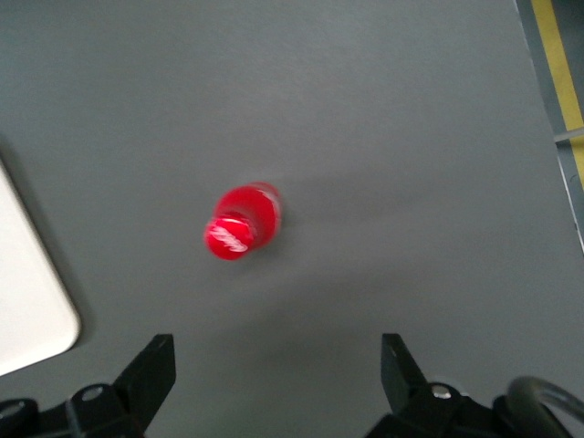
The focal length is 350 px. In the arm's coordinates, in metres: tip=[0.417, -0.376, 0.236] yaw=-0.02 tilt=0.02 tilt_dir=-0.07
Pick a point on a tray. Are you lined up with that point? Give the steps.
Tray: pixel (27, 311)
Where the gripper would land: (284, 240)
Offset right in the picture ≈ -0.291 m
Offset up in the picture ≈ -0.076 m
Picture right, in the arm's axes = (cos(yaw), sin(yaw)) = (cos(-0.02), sin(-0.02)) = (1.000, -0.020)
Picture up, in the arm's axes = (-sin(yaw), cos(yaw)) = (0.020, 1.000)
Move = offset right × picture right + offset up × picture up = -0.291 × (1.000, -0.020) + (-0.076) × (0.020, 1.000) = (-0.293, -0.070) m
Target = tip + move = (0.417, -0.376) + (-0.293, -0.070) = (0.124, -0.446) m
Distance to move = √((-0.293)² + (-0.070)²) = 0.301 m
Lined up (within 0.02 m)? 0.301 ≥ 0.02, so no
